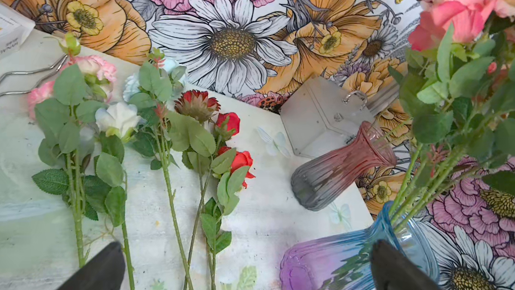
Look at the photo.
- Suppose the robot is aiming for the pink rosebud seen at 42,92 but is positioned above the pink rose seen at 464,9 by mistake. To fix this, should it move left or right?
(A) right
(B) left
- (B)
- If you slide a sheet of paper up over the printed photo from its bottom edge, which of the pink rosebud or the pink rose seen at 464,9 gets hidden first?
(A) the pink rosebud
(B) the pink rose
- (A)
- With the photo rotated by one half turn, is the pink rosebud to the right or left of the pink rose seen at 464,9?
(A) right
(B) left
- (A)
